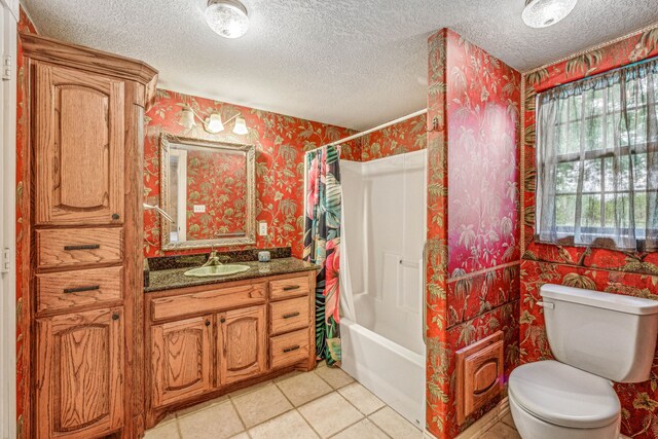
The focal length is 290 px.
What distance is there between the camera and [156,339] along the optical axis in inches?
68.5

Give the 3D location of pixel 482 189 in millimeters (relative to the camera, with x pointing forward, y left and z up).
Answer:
(1712, -920, 178)

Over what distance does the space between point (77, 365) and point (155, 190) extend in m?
1.26

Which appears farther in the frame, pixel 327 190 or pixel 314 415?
pixel 327 190

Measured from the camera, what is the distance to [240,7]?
1.30 meters

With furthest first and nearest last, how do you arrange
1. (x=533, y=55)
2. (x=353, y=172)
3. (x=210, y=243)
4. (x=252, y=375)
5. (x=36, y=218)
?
(x=353, y=172) > (x=210, y=243) > (x=252, y=375) > (x=533, y=55) > (x=36, y=218)

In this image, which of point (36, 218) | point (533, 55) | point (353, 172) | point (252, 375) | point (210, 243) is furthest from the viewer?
point (353, 172)

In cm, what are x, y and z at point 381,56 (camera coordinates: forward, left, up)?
(176, -33, 101)

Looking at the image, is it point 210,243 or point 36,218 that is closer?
point 36,218

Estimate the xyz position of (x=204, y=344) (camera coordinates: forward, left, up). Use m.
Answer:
(1.89, 0.82, -0.83)

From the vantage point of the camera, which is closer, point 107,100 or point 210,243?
point 107,100

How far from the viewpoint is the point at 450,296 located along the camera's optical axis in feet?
4.99

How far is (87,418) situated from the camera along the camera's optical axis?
1.48 metres

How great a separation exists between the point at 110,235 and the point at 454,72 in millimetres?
2037

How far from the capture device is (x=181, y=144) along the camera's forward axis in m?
2.34

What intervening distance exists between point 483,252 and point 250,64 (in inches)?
74.5

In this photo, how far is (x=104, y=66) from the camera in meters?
1.48

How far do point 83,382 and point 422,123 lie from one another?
120 inches

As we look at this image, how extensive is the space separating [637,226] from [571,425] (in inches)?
42.9

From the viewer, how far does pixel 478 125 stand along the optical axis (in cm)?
168

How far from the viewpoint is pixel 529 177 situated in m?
1.95

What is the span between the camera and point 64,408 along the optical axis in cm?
143

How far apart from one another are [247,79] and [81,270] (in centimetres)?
158
